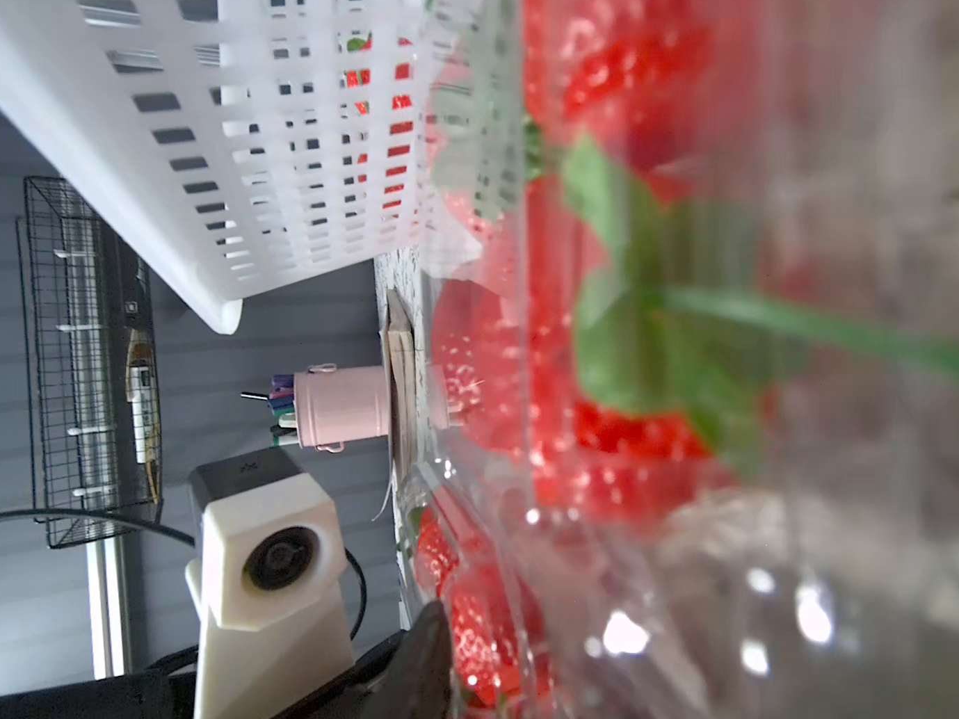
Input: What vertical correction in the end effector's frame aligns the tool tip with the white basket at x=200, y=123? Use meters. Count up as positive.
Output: 0.085
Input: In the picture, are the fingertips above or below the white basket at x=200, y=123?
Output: below
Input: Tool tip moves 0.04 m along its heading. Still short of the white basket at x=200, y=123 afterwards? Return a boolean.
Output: true
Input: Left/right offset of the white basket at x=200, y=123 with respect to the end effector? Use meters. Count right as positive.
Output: -0.093
